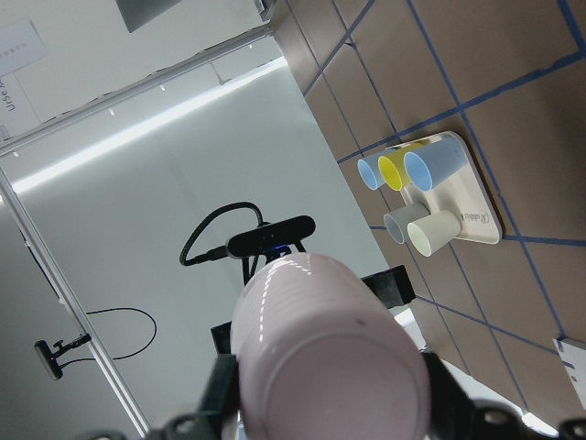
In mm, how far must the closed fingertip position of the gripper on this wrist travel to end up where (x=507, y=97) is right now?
549

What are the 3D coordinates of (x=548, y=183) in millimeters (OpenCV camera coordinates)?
(348, -46, 586)

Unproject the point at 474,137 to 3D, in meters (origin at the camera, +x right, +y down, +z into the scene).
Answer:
(0.285, -0.130, 0.684)

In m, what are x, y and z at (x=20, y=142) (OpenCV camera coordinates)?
(-0.825, -0.222, 1.252)

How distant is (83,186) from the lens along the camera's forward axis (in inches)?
84.12

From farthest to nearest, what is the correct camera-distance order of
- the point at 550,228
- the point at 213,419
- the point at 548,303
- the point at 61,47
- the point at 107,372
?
the point at 61,47
the point at 107,372
the point at 548,303
the point at 550,228
the point at 213,419

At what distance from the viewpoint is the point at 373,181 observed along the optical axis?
0.954 metres

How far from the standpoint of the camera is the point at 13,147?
1253 mm

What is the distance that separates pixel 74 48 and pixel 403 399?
2495 millimetres

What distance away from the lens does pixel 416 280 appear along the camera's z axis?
1.265 metres

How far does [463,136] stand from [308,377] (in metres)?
0.676

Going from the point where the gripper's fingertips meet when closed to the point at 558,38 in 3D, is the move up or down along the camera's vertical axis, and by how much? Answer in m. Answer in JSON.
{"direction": "up", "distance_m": 0.258}

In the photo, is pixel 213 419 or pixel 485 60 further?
pixel 485 60

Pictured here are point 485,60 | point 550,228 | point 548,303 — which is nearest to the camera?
point 485,60

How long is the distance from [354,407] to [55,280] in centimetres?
130.5

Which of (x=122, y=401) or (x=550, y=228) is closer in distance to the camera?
(x=550, y=228)

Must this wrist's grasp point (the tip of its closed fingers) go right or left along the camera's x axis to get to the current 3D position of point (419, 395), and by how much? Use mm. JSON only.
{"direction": "right", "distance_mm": 24}

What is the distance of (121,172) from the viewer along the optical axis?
2163 millimetres

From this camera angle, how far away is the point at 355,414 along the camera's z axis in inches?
4.66

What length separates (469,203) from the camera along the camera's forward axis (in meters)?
0.787

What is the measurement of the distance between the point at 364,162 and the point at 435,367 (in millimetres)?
816

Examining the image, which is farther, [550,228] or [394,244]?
[394,244]

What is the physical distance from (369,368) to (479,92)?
60.5 centimetres

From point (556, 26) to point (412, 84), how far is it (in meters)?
0.321

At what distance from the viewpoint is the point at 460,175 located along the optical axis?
2.531ft

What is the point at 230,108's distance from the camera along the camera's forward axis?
2.236 metres

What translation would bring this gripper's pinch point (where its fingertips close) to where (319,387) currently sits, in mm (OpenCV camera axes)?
(-5, -13, -42)
